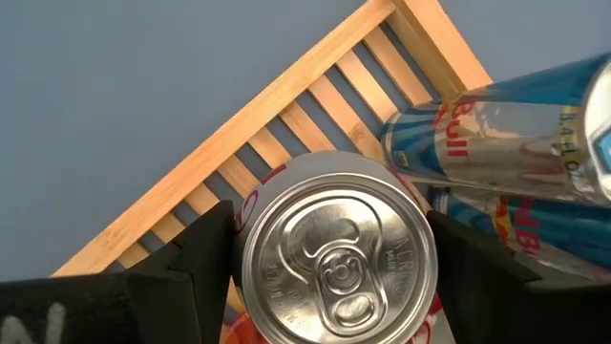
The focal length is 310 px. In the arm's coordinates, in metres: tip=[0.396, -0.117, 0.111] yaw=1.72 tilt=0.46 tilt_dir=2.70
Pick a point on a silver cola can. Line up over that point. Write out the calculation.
Silver cola can: at (336, 254)
Spot straight below the gripper: (340, 227)
Offset right in the image ≈ -0.002 m
Offset up in the image ≈ -0.009 m
Image right, in the arm's axes = (cos(yaw), sin(yaw)) = (cos(1.72), sin(1.72)) = (-0.149, 0.989)
Image up, in the arm's axes = (-sin(yaw), cos(yaw)) = (-0.989, -0.149)
Move = offset right · image right + offset up · image up = -0.002 · (-0.149, 0.989) + (-0.009) · (-0.989, -0.149) = (0.009, -0.001) m
Target = tip + move = (0.396, -0.117) + (0.009, -0.001) = (0.405, -0.118) m
Distance to move = √(0.009² + (-0.001)²) = 0.009 m
Already lined up (within 0.02 m)? 0.009 < 0.02, so yes
